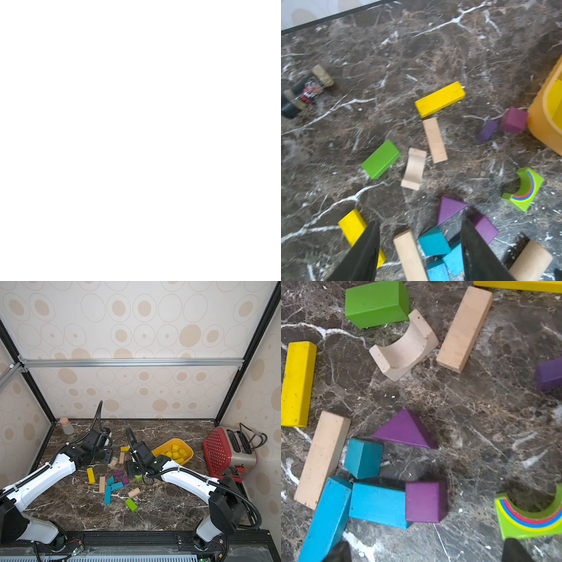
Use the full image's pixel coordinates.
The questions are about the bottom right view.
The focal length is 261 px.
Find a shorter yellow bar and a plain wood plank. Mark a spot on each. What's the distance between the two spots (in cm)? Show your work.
Shorter yellow bar: pixel (296, 383), depth: about 28.9 cm
Plain wood plank: pixel (321, 460), depth: about 26.3 cm
Difference across the image: about 8.3 cm
Depth difference = 28.9 - 26.3 = 2.6 cm
Distance = sqrt(difference across the image^2 + depth difference^2) = sqrt(8.3^2 + 2.6^2) = 8.7 cm
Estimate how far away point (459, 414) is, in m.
0.24
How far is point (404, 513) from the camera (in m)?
0.23
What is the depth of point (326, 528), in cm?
24.8
